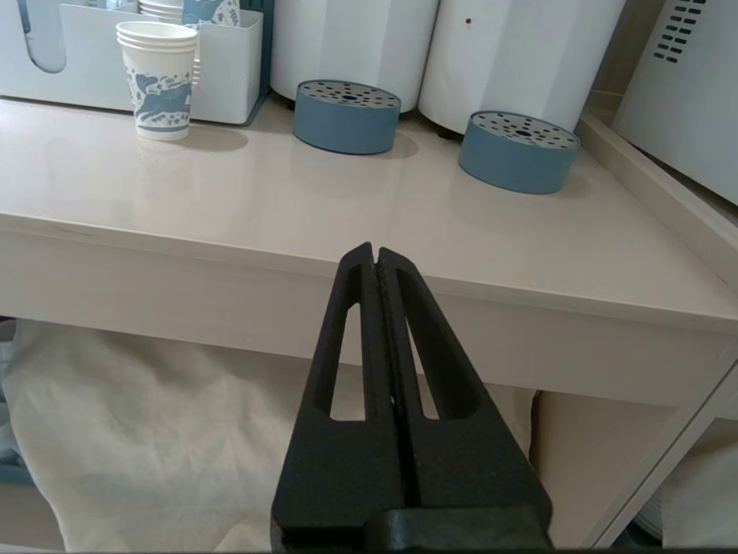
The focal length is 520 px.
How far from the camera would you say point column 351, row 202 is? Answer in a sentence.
The image puts point column 351, row 202 at a depth of 46.7cm.

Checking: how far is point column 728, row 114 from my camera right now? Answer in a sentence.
Along the camera's viewing axis, point column 728, row 114 is 60.8cm out.

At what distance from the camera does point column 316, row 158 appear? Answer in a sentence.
The camera sees point column 316, row 158 at a depth of 54.5cm.

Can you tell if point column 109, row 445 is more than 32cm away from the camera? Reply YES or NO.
YES

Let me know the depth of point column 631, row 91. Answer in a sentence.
Measured from the camera, point column 631, row 91 is 76.6cm away.

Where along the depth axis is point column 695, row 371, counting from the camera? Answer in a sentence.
The camera is separated from point column 695, row 371 by 44.3cm.

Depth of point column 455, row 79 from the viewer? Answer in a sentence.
Judging by eye, point column 455, row 79 is 63.2cm from the camera.

